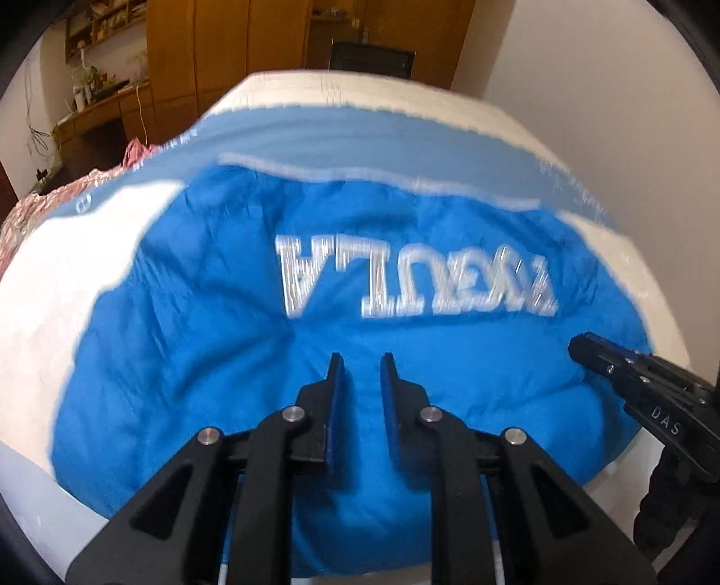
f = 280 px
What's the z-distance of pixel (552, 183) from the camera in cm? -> Close to 46.3 centimeters.
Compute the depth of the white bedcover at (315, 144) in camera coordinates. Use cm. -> Somewhere near 35.2 centimeters.
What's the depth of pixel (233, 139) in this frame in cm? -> It's 34.1 centimeters away.
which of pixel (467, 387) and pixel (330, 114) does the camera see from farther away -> Pixel (330, 114), I'd say.
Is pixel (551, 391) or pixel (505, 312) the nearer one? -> The closer one is pixel (551, 391).
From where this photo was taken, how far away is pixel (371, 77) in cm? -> Depth: 73.9 centimeters.
